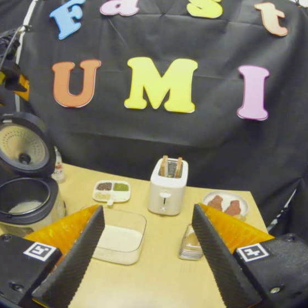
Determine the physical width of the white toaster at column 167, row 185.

About 0.116 metres.

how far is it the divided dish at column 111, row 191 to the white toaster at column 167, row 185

About 0.287 metres.

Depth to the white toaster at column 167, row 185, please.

About 0.557 metres.

